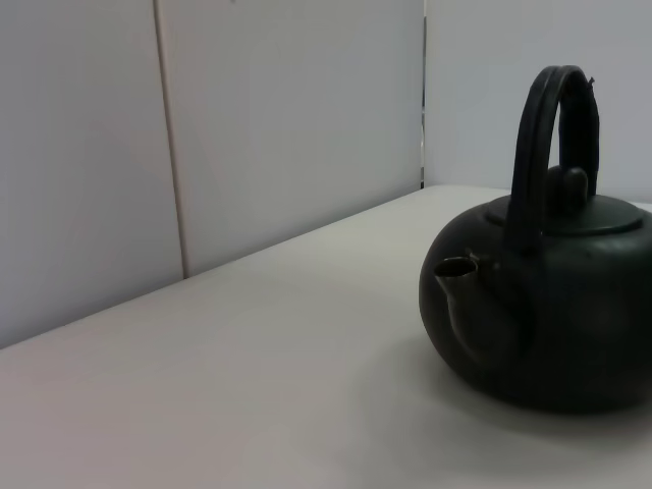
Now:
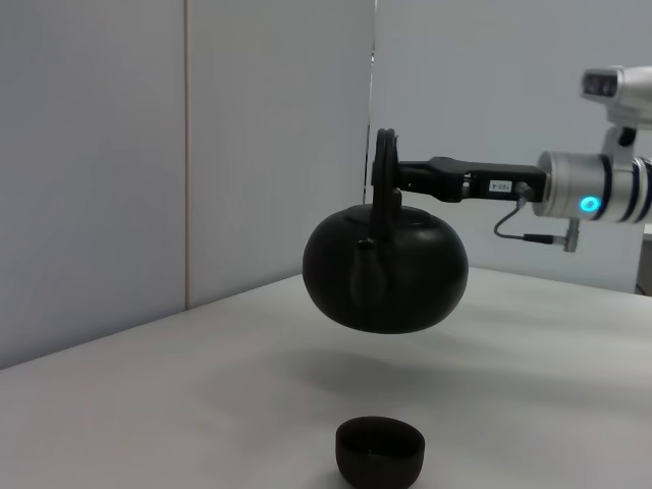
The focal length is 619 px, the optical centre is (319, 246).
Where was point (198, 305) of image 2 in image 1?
[200, 270]
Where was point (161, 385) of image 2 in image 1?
[114, 413]
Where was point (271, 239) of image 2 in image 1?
[299, 178]
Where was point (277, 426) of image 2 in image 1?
out of view
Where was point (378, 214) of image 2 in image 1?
moved
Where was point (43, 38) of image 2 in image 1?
out of view
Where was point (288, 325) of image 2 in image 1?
[320, 297]
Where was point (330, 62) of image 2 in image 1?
out of view
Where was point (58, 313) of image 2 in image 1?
out of view
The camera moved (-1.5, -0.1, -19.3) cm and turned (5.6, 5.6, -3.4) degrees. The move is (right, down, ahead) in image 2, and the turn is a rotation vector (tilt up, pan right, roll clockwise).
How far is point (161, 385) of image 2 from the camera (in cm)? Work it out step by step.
Same point in image 1: (114, 413)
Lens distortion: small
Corrected for the turn = (114, 413) rotated by (-5.6, -5.6, 3.4) degrees = (24, 473)
Disparity in x = 24 - 161 = -137 px
Pixels from centre = 24 - 319 = -295 px
Depth = (focal length * move right - pixels from centre * move ahead) / disparity = (619 * (-1.5) - (-295) * (-19.3)) / (-137) = (-928.5 - 5693.5) / (-137) = -6622 / (-137) = 48.3 cm
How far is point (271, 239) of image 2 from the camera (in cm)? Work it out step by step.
Same point in image 1: (299, 178)
Lens distortion: small
Corrected for the turn = (299, 178) rotated by (-5.6, -5.6, 3.4) degrees = (241, 236)
Disparity in x = 241 - 271 = -30 px
Pixels from centre = 241 - 319 = -78 px
Depth = (focal length * move right - pixels from centre * move ahead) / disparity = (619 * (-1.5) - (-78) * (-19.3)) / (-30) = (-928.5 - 1505.4) / (-30) = -2433.9 / (-30) = 81.1 cm
